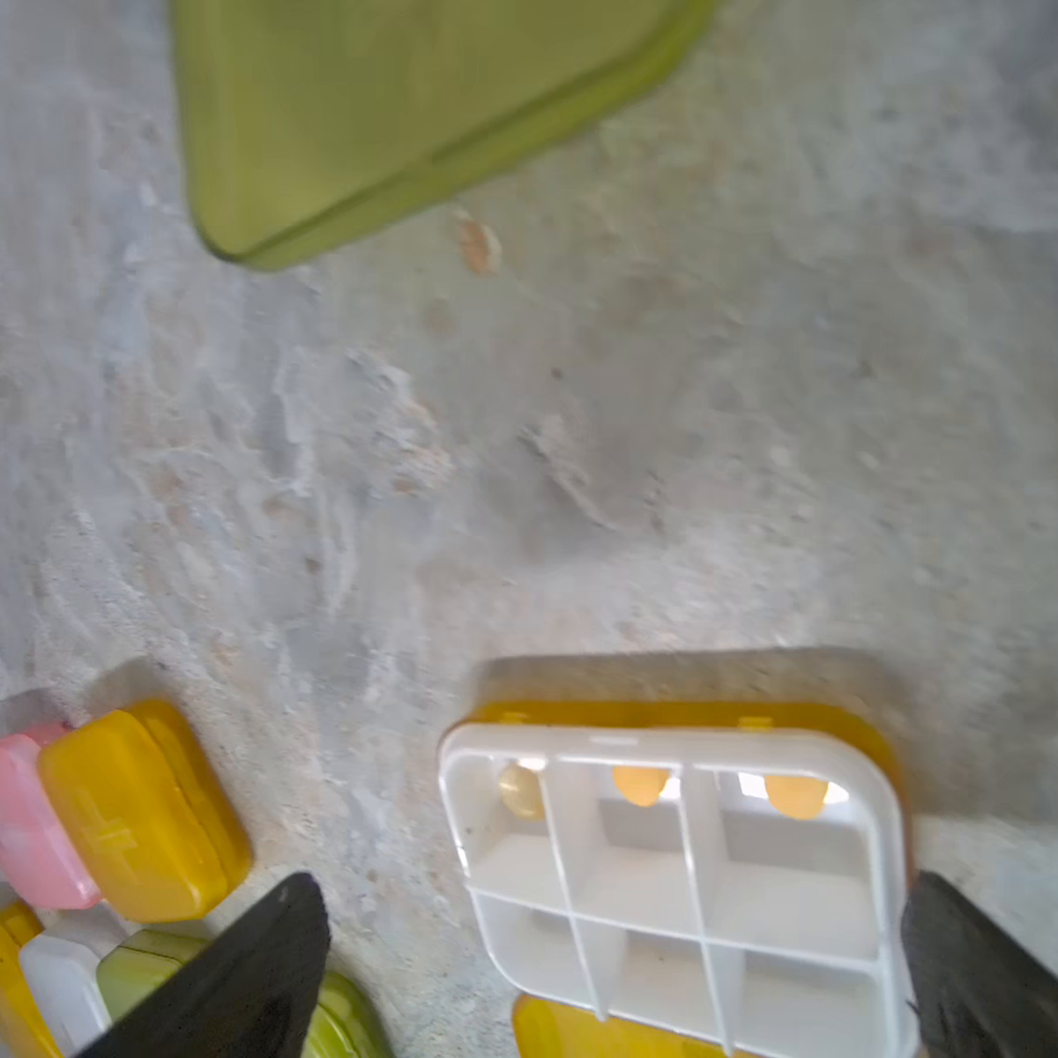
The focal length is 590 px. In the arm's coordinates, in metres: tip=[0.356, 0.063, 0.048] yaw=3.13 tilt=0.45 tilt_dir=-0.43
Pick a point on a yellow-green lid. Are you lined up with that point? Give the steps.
Yellow-green lid: at (356, 108)
Where the gripper would land: (665, 787)
Offset right in the picture ≈ -0.065 m
Offset up in the picture ≈ 0.120 m
Picture right, in the arm's axes = (cos(yaw), sin(yaw)) = (cos(3.13), sin(3.13)) = (-1.000, 0.012)
Picture up, in the arm's axes = (-sin(yaw), cos(yaw)) = (-0.012, -1.000)
Move = offset right × picture right + offset up × picture up = -0.065 × (-1.000, 0.012) + 0.120 × (-0.012, -1.000) = (0.064, -0.121) m
New position = tip + move = (0.356, 0.063) + (0.064, -0.121) = (0.420, -0.058) m
Length of the move = √(0.064² + (-0.121)²) = 0.137 m
Lined up (within 0.02 m)? 0.137 ≥ 0.02, so no
